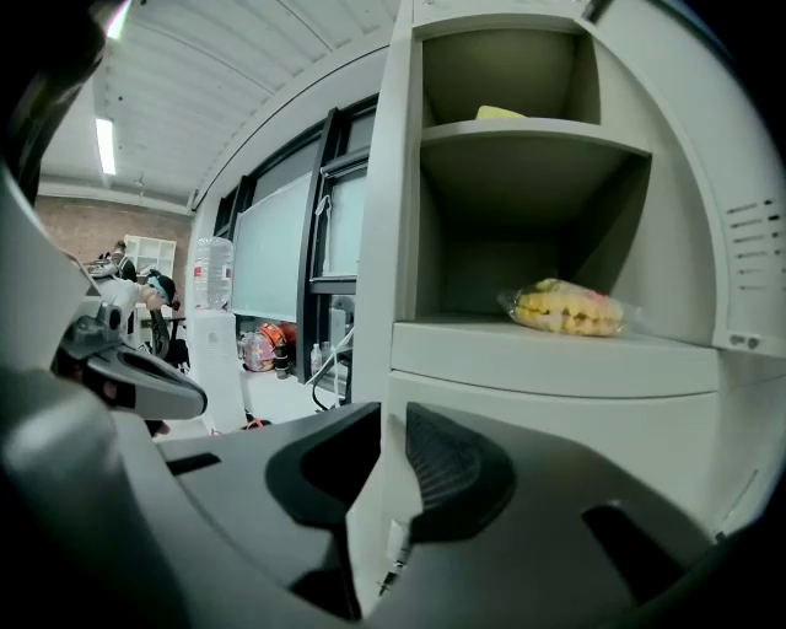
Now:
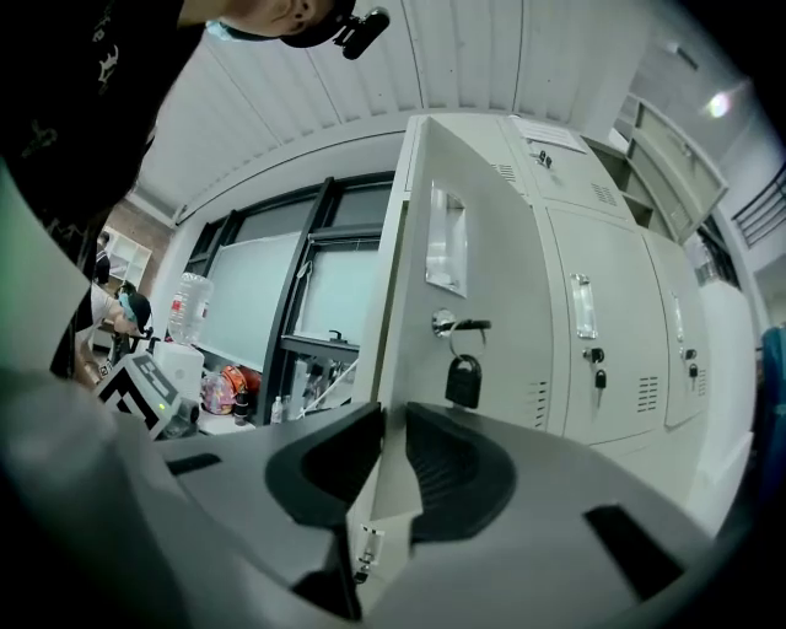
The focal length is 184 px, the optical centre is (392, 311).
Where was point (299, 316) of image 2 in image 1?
[325, 256]
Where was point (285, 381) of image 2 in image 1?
[321, 327]
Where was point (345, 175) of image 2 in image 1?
[350, 101]
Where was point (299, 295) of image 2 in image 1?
[321, 234]
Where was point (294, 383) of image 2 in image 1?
[331, 329]
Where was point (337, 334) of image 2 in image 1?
hidden
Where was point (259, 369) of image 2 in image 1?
[293, 319]
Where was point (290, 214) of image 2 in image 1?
[300, 159]
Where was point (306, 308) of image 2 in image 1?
[331, 247]
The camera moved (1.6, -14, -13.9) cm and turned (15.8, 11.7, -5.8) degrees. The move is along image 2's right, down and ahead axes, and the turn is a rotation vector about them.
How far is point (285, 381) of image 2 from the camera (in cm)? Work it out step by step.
In image 1: (321, 327)
Lens distortion: too large to triangulate
Depth by eye ≈ 117.6 cm
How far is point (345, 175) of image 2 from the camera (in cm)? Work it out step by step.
In image 1: (350, 101)
Lens distortion: too large to triangulate
Depth by eye ≈ 148.3 cm
